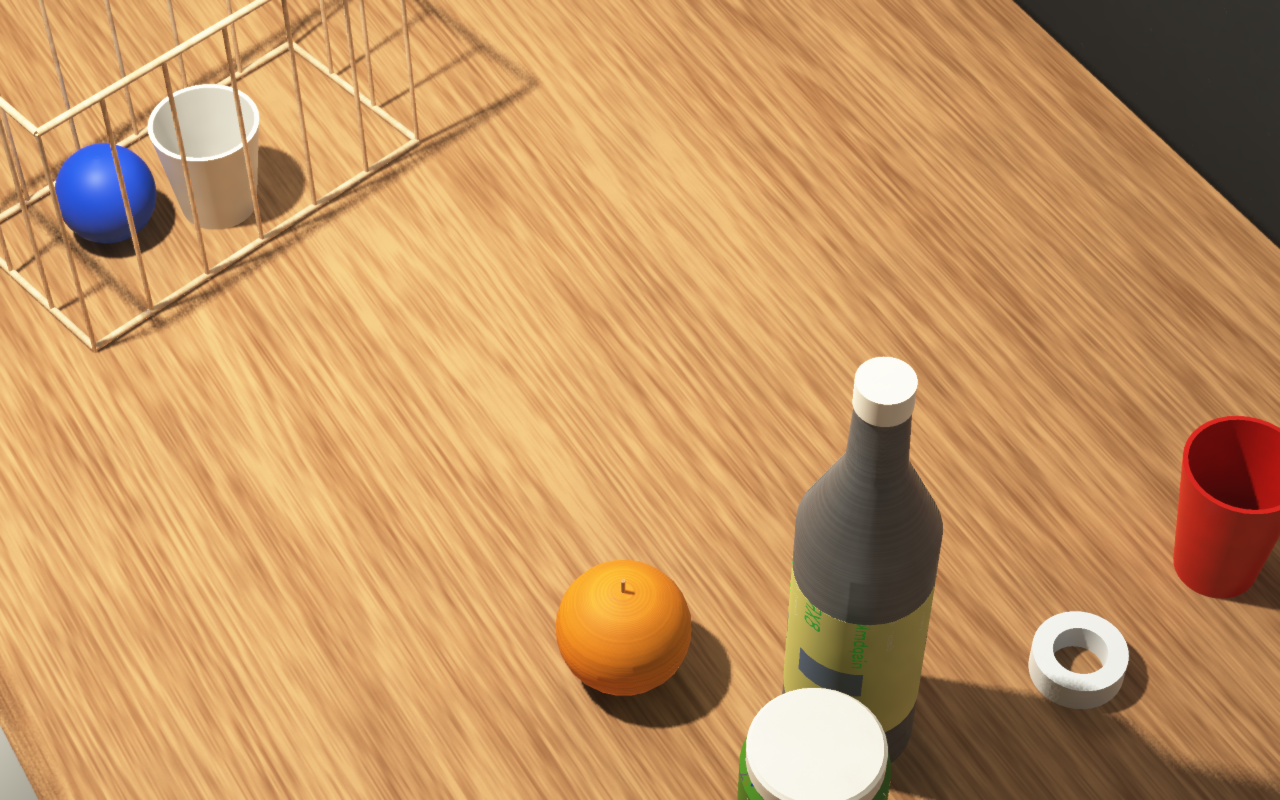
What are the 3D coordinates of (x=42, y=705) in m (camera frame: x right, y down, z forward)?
(-0.345, 0.177, 1.392)

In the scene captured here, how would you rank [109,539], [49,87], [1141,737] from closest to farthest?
[1141,737] → [109,539] → [49,87]

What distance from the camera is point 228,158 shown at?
1.577 meters

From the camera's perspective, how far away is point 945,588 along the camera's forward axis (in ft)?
4.736

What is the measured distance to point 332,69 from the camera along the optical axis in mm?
1724

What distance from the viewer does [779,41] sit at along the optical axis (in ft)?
5.760

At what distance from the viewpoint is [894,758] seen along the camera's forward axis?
136.5cm

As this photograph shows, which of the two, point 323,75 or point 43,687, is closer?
point 43,687

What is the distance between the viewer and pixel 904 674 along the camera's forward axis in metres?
1.296

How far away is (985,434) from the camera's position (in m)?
1.519

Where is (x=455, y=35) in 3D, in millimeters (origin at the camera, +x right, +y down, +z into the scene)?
(-135, -267, 1761)

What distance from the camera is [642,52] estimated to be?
5.736ft

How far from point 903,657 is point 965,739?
12.0cm

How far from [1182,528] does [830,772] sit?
1.077 feet

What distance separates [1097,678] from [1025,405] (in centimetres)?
22.0

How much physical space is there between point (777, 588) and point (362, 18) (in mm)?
502

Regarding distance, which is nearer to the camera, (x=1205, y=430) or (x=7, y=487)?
(x=1205, y=430)
